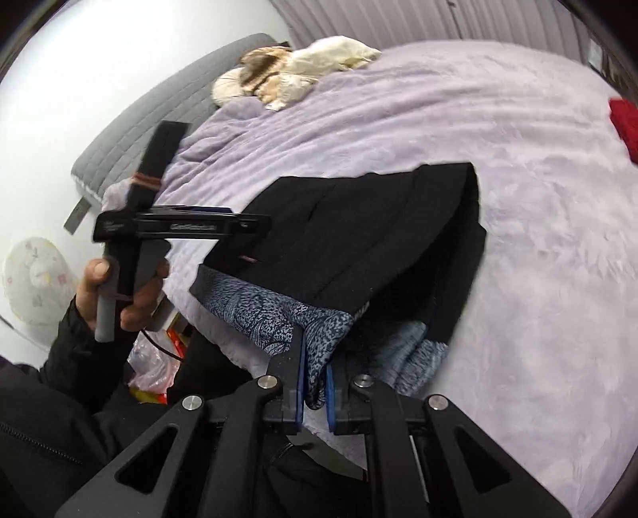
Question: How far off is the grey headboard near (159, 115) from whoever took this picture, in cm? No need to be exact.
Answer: 94 centimeters

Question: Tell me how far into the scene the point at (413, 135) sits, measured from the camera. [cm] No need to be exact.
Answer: 33 centimeters

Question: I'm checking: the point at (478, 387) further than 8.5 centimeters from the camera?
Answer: Yes

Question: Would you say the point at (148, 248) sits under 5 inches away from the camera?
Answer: No

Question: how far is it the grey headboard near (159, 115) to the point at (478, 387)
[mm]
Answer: 1567 millimeters

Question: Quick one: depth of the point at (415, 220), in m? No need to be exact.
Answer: 0.15 meters

